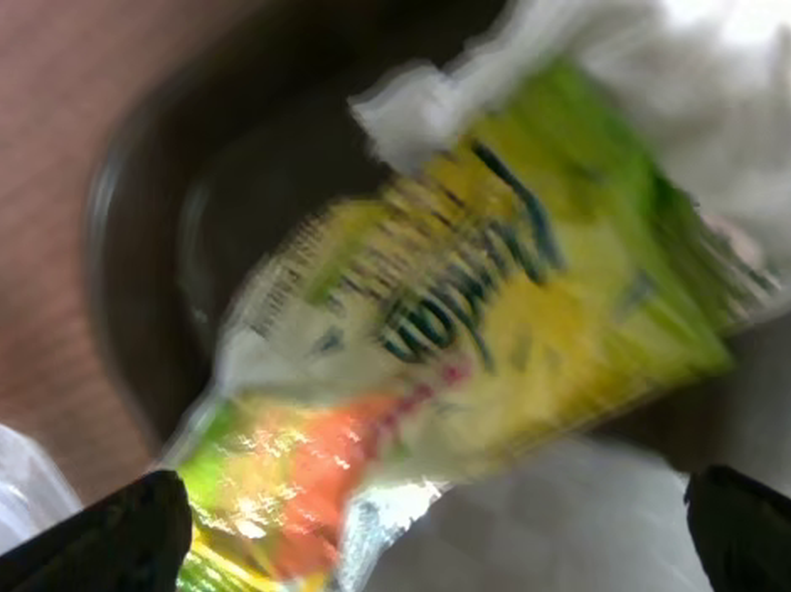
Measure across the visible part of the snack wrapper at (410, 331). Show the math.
True size ≈ 5.3 cm
Opposite edges: (329, 205), (496, 466)
Size in the image = √((496 - 329)² + (466 - 205)²) = 310 px
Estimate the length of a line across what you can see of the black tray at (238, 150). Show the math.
True size ≈ 4.1 cm
Opposite edges: (164, 86), (312, 209)
Size in the image = √((312 - 164)² + (209 - 86)²) = 192 px
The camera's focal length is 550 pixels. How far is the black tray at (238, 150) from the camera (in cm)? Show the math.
Depth = focal length · true size / size in the image = 550 · 4.1 / 192 = 11.7 cm
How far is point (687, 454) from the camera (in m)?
0.11
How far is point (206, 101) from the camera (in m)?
0.11
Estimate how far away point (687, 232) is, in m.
0.07
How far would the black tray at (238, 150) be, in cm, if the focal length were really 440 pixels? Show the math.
Depth = focal length · true size / size in the image = 440 · 4.1 / 192 = 9.4 cm
